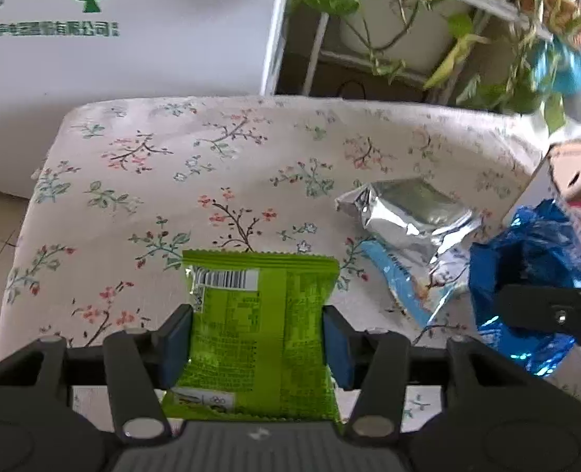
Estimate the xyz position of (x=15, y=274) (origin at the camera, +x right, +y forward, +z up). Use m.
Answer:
(-0.166, 0.194, -0.025)

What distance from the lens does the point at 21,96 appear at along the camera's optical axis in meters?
0.378

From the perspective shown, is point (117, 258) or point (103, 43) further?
point (103, 43)

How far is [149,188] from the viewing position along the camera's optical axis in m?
0.260

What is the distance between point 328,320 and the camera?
0.131 m

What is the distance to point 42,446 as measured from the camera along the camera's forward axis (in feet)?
0.160

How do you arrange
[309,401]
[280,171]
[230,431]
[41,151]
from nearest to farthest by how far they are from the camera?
[230,431] → [309,401] → [280,171] → [41,151]

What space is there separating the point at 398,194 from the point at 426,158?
0.134 m

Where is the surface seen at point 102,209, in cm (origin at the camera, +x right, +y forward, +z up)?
(-12.5, 24.0, 1.7)

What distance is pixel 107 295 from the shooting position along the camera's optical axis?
20.0 cm

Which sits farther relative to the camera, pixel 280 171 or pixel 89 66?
pixel 89 66

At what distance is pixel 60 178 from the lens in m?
0.251

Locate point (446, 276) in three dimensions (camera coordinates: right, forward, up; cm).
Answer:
(9.8, 23.1, -2.6)

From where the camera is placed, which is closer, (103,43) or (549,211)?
(549,211)

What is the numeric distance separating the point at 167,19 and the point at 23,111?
248mm

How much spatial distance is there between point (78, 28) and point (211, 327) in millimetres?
350

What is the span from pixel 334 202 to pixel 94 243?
0.170 meters

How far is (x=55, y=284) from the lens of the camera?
0.196 metres

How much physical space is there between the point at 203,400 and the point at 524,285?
0.132m

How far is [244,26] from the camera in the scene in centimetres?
31.8

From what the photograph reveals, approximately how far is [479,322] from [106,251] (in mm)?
209

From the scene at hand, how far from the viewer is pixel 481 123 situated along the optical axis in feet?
1.464

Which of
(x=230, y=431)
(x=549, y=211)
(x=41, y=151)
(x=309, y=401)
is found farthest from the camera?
(x=41, y=151)
